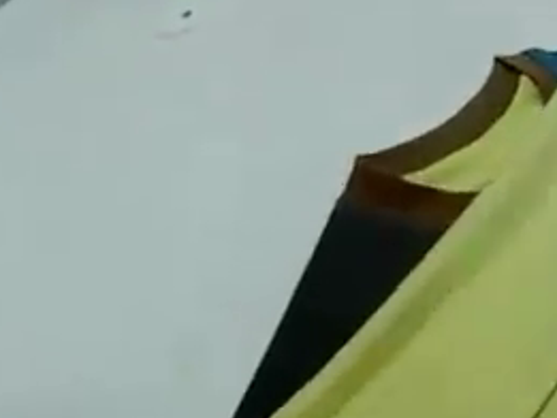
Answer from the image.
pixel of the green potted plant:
can't see any green potted plant
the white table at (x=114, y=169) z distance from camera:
23.4cm
